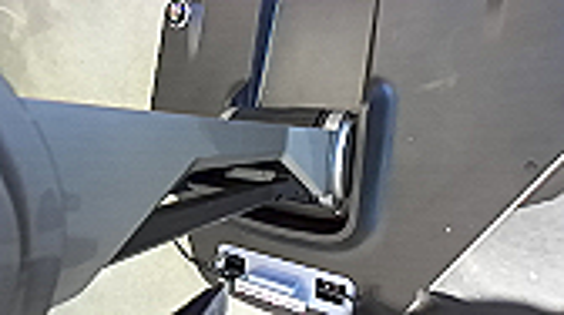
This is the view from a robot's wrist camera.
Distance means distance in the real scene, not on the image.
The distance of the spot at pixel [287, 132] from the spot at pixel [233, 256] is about 30.0 cm.
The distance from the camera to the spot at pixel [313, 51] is 48.8 cm.
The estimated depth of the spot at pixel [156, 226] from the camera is 15.9 cm.
